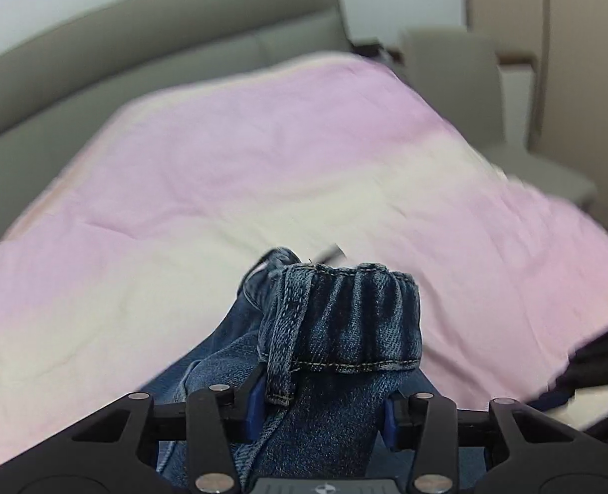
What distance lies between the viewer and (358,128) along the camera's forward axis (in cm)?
68.0

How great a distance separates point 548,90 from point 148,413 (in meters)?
1.737

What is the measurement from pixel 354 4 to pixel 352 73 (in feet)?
2.182

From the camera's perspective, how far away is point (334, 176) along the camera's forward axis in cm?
59.9

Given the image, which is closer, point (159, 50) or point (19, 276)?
point (19, 276)

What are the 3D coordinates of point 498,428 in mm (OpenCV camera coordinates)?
(47, 43, 71)

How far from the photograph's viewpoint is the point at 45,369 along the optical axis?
361 mm

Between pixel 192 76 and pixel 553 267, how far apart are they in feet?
3.094

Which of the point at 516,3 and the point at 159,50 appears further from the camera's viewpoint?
the point at 516,3

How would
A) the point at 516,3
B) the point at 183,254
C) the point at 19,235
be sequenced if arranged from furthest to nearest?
the point at 516,3, the point at 19,235, the point at 183,254

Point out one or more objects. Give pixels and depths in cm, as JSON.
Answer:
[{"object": "grey chair", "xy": [463, 74], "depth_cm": 105.7}, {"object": "grey padded headboard", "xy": [124, 49], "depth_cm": 82.1}]

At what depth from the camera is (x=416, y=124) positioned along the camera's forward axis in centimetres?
66.8

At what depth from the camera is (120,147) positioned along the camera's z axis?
0.706m

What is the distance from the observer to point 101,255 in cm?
52.2

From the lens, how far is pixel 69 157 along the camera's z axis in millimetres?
805

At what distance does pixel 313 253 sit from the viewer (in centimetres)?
45.6

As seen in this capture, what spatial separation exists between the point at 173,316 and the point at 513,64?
60.48 inches

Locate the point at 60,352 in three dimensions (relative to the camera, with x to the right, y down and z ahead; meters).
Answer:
(-0.315, 0.124, 0.382)
